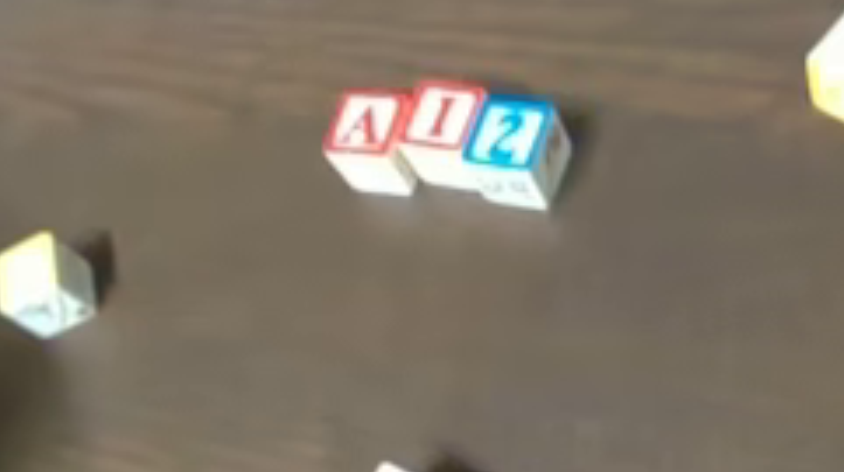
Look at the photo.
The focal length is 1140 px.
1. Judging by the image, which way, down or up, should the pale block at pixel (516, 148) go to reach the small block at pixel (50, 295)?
down
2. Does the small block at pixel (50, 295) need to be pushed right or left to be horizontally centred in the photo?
right
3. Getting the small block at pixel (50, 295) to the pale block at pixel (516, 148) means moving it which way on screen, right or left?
right
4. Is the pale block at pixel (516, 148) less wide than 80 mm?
yes
